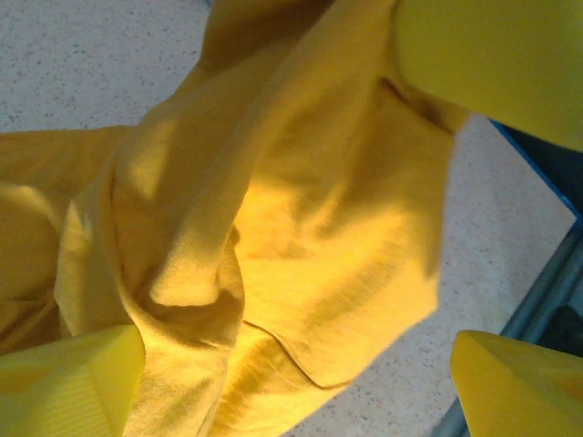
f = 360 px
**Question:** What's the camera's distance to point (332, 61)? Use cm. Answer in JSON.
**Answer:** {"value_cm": 7.2}

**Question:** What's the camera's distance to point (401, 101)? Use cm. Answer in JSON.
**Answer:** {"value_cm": 8.1}

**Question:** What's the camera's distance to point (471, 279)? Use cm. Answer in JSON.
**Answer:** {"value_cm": 37.7}

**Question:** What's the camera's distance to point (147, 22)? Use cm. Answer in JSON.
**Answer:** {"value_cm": 36.7}

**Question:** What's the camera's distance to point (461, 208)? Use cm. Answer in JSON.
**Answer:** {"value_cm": 42.6}

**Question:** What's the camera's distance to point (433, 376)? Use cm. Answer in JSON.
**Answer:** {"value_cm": 30.4}

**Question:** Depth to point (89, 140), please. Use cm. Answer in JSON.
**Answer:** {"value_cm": 26.9}

